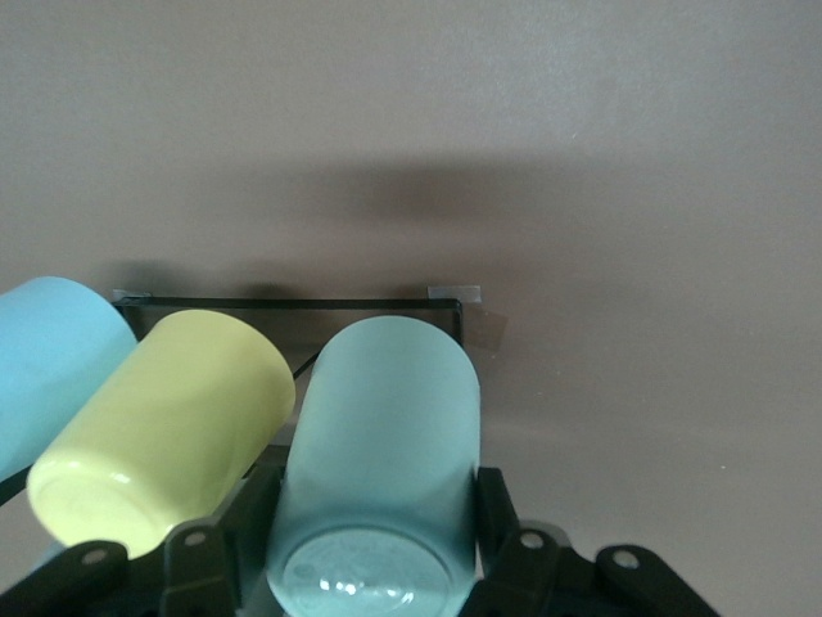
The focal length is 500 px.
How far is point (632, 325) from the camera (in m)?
0.28
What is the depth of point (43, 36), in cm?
26.8
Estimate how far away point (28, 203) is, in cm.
30.6
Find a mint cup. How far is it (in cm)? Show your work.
Position in the image: (378, 426)
Opposite edges: (286, 464), (476, 471)
Span in pixels = sqrt((476 - 286)^2 + (471 - 464)^2) = 190 px
Actual span ≈ 5.6 cm
Distance = focal length * actual span / span in pixels = 500 * 5.6 / 190 = 14.7 cm
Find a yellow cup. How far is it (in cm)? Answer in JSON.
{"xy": [159, 431], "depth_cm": 17.2}
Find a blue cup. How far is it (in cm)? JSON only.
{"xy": [45, 368], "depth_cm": 20.0}
